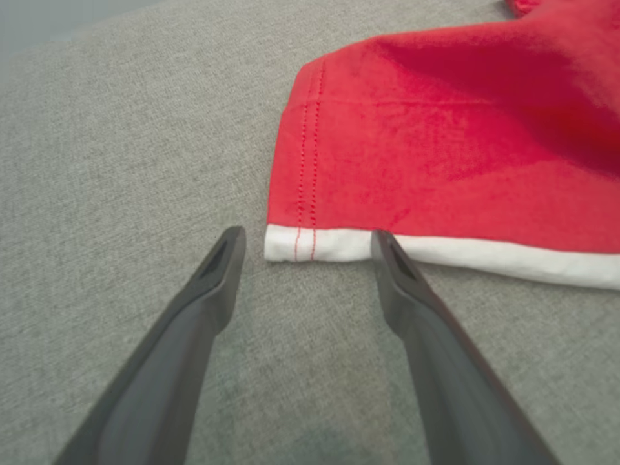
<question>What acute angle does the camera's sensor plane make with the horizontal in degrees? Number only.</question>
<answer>28</answer>
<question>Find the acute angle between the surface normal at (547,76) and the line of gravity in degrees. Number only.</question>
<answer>75</answer>
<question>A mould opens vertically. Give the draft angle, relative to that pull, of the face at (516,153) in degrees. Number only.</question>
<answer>75</answer>
